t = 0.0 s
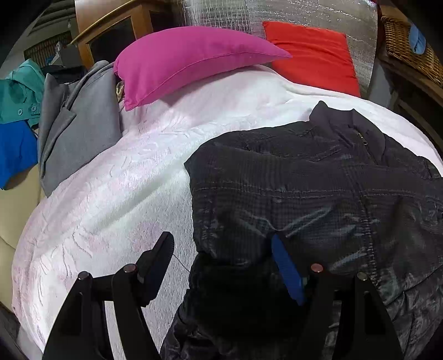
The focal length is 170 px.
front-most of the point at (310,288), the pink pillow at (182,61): the point at (310,288)
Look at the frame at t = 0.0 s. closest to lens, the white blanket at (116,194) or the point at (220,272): the point at (220,272)
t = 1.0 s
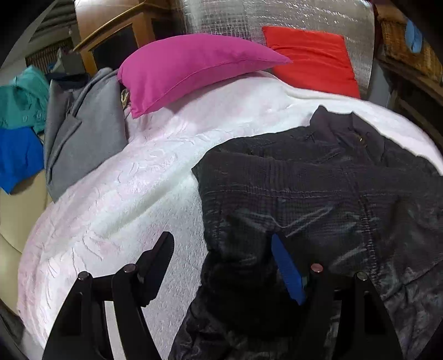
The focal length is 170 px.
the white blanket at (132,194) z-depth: 22.4 centimeters
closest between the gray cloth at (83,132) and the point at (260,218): the point at (260,218)
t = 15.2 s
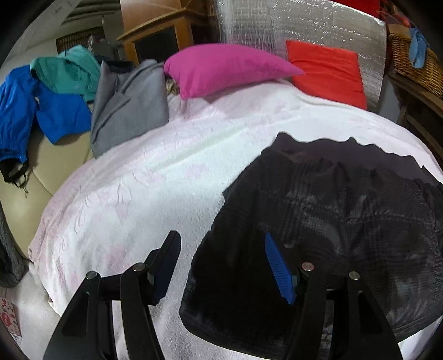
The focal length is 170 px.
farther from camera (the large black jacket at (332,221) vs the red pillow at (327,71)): the red pillow
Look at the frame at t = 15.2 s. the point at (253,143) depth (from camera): 31.5 centimeters
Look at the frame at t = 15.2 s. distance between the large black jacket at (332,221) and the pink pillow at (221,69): 41.8 centimeters
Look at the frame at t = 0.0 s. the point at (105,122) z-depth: 31.6 centimeters
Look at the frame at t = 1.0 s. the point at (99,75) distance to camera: 35.4 centimeters
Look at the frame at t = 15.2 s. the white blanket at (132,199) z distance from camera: 25.2 centimeters
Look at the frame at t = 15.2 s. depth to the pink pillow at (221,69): 35.4 centimeters
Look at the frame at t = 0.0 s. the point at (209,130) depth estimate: 28.4 centimeters
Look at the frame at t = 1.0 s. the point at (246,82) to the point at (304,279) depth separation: 29.0 centimeters
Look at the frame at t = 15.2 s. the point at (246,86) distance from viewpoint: 45.4 centimeters
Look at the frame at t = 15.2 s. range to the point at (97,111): 39.9 centimeters
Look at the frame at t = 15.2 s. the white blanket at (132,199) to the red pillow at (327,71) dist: 88.5 centimeters
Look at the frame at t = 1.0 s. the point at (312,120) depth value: 25.1 centimeters
